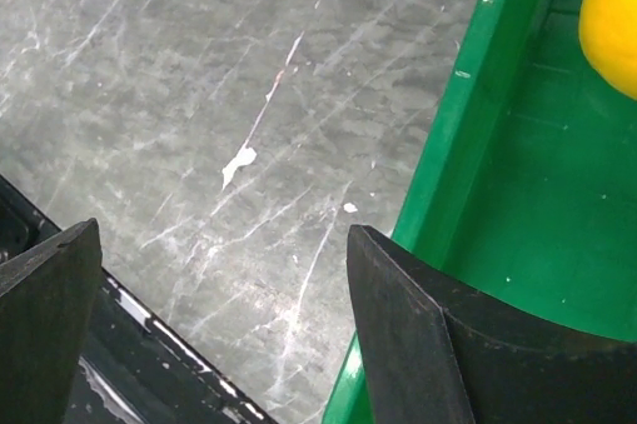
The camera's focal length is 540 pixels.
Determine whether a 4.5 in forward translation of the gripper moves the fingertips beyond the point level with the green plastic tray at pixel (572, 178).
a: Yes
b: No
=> a
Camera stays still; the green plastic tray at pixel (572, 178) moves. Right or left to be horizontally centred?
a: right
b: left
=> b
